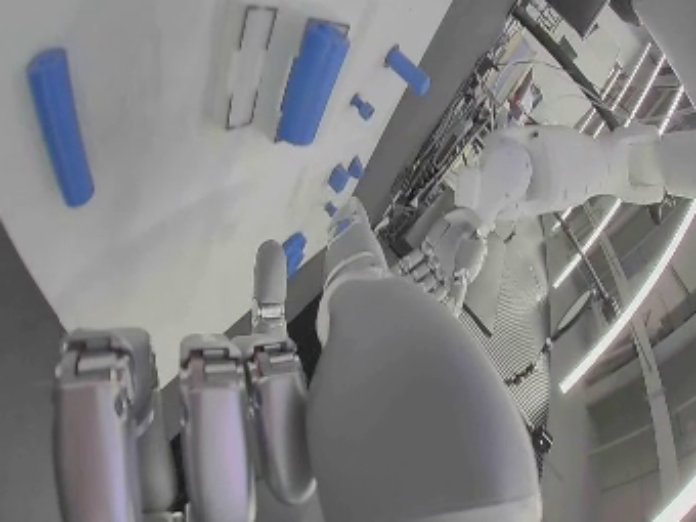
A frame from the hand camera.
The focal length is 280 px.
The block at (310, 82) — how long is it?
approx. 2.5 inches
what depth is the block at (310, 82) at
approx. 5.3 inches
